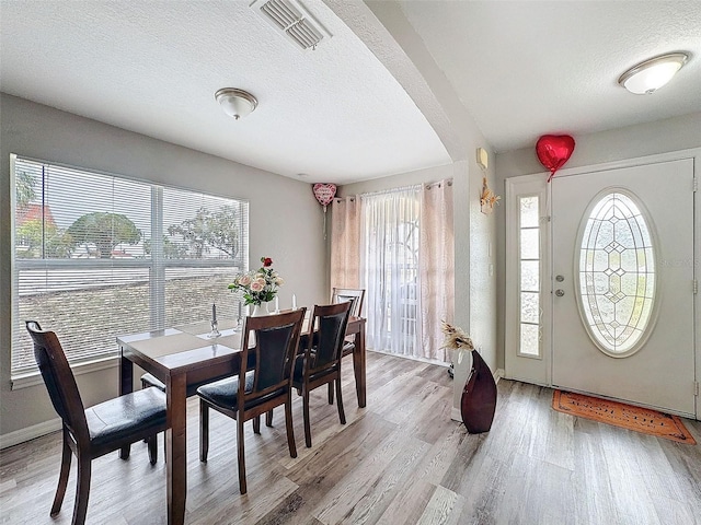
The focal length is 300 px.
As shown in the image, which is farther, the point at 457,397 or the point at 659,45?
the point at 457,397

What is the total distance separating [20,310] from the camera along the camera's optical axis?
2135 millimetres

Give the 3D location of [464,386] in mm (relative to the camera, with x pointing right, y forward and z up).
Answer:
(844, 2195, -917)

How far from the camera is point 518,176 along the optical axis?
10.1ft

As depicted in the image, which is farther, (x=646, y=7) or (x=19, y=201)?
(x=19, y=201)

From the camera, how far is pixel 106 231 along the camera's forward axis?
101 inches

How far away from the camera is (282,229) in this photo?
4023 millimetres

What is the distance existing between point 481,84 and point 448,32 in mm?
601

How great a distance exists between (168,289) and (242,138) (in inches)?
64.7

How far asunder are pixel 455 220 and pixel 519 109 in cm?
100

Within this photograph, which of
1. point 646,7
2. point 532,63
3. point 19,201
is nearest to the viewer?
point 646,7

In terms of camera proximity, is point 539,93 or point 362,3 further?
point 539,93

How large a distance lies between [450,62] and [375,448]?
253 cm

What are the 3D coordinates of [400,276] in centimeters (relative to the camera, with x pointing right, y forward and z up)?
(66, 394, -18)

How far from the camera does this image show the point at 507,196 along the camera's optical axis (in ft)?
10.3

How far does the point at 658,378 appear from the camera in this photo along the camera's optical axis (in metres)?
2.46

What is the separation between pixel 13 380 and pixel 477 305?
137 inches

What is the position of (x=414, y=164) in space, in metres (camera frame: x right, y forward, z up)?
(0.78, 3.64, 1.20)

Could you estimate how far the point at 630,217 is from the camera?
8.50ft

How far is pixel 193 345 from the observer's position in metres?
1.86

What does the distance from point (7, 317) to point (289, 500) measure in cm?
232

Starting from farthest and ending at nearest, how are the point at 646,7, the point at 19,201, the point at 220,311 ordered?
the point at 220,311
the point at 19,201
the point at 646,7

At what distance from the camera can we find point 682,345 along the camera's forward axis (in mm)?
2387
